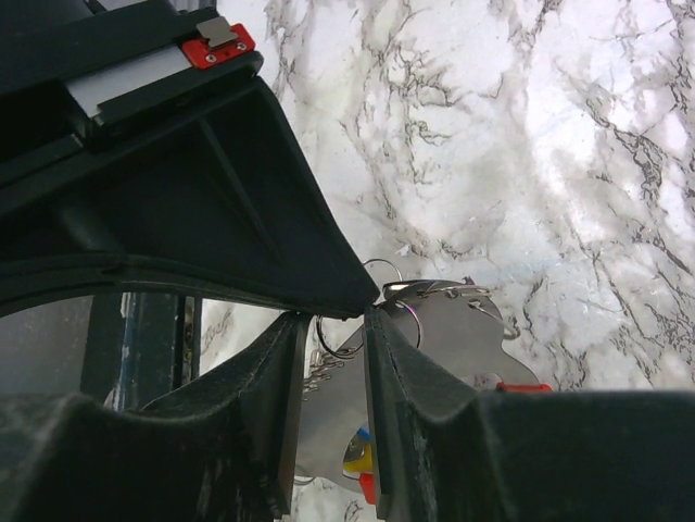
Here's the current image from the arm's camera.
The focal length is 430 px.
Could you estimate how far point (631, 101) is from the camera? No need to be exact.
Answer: 9 inches
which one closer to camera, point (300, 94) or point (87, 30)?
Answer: point (87, 30)
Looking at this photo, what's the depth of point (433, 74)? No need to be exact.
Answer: 11 inches
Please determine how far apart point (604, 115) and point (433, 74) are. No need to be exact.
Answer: 4 inches
